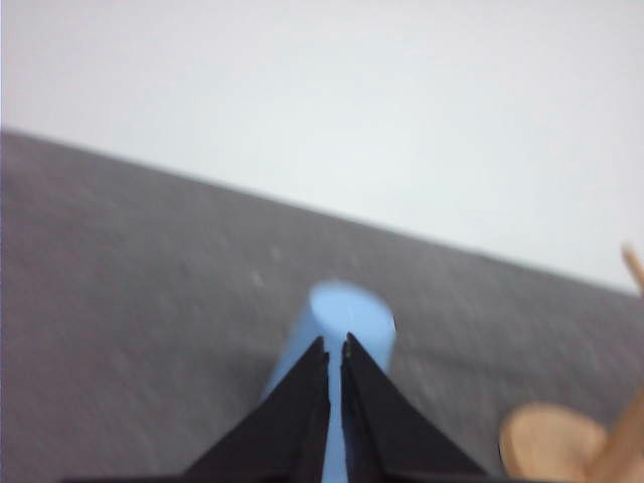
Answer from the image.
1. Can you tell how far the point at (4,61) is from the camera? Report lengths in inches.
Its depth is about 25.3 in.
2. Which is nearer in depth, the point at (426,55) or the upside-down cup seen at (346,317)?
The upside-down cup seen at (346,317), I think.
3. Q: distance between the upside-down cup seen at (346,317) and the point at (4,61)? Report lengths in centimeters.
Around 66.7 cm, point to point.
